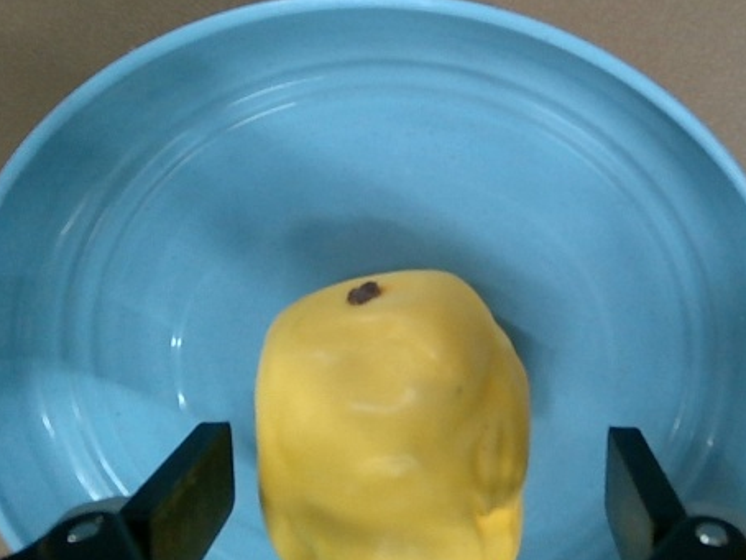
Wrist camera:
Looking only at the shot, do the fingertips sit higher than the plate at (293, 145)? No.
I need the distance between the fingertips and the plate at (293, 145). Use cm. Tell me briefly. Approximately 8 centimeters.
